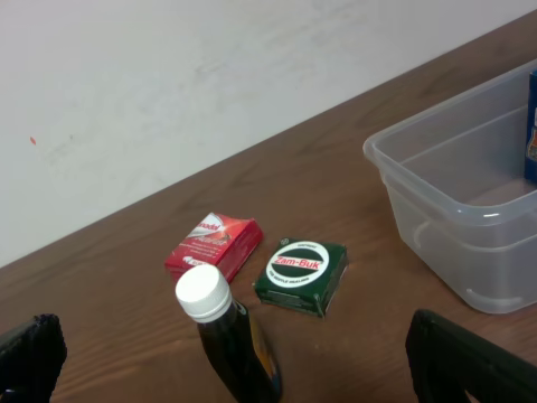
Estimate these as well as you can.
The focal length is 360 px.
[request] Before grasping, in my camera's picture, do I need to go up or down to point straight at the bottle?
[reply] down
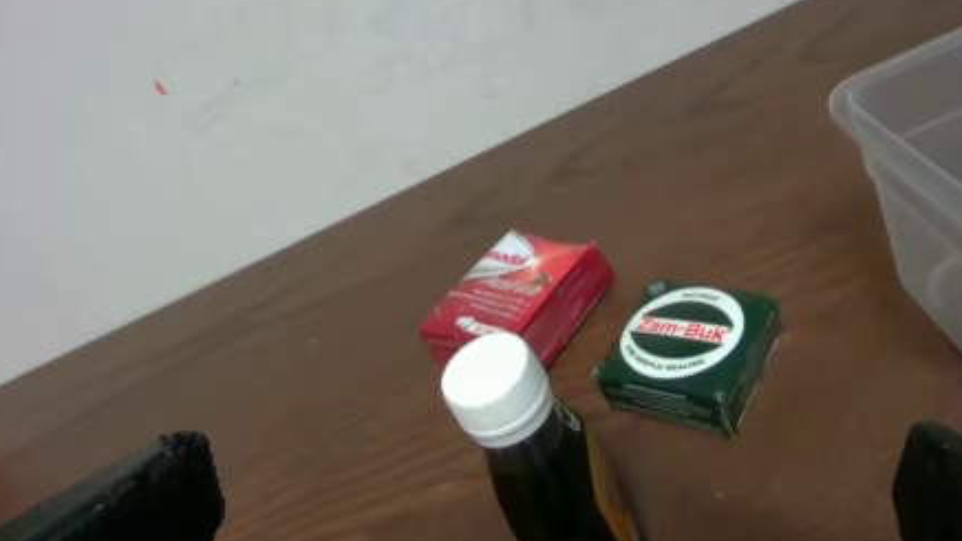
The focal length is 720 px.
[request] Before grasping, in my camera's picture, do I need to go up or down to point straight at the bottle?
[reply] down
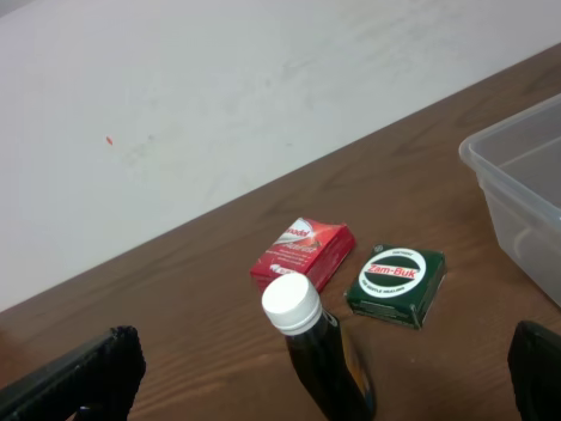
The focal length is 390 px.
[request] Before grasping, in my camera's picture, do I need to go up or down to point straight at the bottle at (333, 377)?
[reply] down
